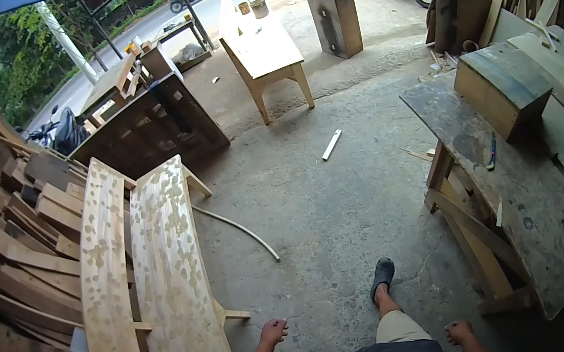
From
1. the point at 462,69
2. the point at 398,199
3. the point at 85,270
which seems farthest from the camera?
the point at 398,199

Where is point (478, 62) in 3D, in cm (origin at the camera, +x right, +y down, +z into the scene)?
(66.4, -37.3, 60.6)

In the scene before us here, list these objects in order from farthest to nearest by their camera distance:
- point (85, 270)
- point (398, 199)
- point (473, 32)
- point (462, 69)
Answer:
point (473, 32) → point (398, 199) → point (85, 270) → point (462, 69)

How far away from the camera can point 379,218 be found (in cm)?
142.8

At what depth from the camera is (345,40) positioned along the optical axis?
2.095m

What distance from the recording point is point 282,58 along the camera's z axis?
5.672ft

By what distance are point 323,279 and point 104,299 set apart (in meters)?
1.137

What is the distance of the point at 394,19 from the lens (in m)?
2.573

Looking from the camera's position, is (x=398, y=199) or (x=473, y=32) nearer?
(x=398, y=199)

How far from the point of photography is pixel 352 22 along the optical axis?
2.016m

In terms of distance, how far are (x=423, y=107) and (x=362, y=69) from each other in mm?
1503

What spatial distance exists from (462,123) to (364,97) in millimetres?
1305

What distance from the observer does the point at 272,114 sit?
2.115m

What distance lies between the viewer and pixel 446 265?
1154mm

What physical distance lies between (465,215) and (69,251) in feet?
6.987

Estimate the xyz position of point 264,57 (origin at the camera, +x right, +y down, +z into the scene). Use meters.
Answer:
(-0.135, -0.889, 1.779)

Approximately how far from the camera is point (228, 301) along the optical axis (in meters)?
1.408

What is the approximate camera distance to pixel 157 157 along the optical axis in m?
1.943

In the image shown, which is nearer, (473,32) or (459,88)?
(459,88)

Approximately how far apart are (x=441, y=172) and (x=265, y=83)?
51.93 inches

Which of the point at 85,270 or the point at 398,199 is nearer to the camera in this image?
the point at 85,270

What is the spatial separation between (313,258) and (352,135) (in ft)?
2.930

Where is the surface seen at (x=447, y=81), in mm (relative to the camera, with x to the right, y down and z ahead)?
(646, -361, 794)
